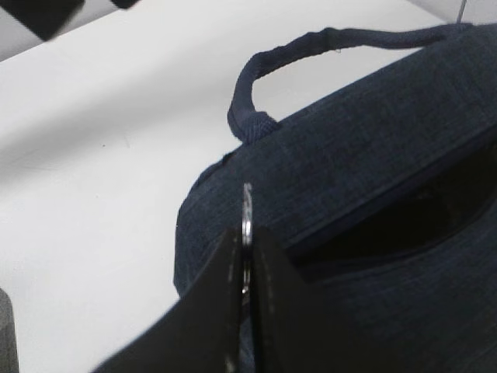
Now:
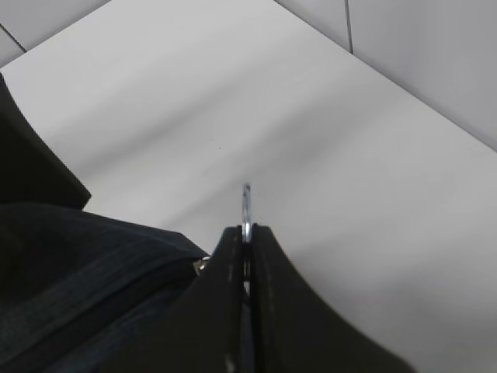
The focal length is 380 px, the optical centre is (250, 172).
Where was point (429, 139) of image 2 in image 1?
out of view
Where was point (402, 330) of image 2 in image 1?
out of view
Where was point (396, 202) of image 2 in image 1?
out of view
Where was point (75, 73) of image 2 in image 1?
[198, 35]
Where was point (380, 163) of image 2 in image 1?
out of view
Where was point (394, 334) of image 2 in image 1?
out of view
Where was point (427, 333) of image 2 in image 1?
out of view
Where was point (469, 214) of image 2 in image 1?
out of view
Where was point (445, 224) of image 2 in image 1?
out of view
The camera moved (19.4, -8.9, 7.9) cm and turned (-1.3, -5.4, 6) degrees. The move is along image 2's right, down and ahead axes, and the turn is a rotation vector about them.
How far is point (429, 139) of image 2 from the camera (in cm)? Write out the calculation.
In image 1: out of view, so can't triangulate
Depth ≈ 30.4 cm
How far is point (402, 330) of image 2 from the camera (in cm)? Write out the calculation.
In image 1: out of view, so can't triangulate
Depth ≈ 22.4 cm
